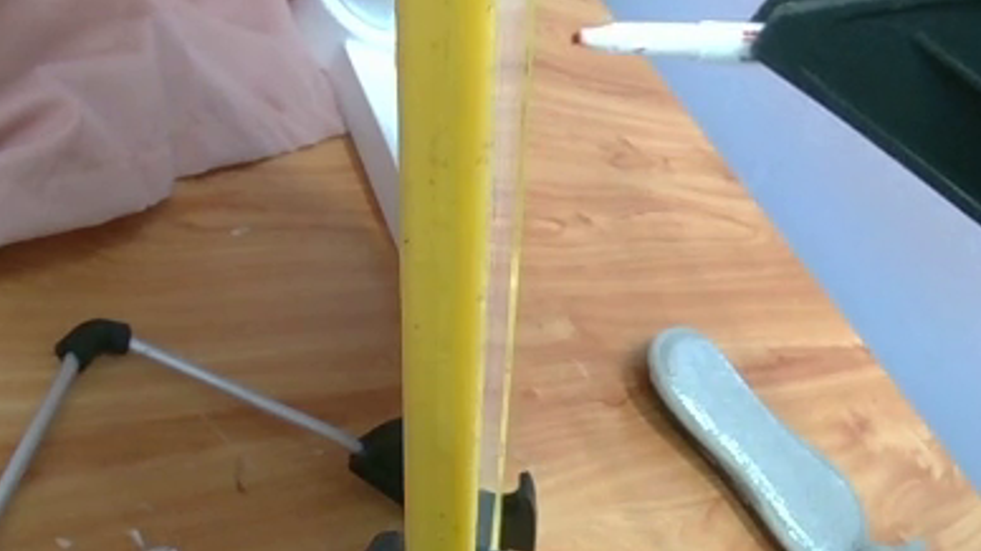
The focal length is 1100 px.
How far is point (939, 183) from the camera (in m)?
0.264
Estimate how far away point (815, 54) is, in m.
0.257
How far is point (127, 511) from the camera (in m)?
0.317
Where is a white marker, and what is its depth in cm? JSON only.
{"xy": [711, 41], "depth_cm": 26.3}
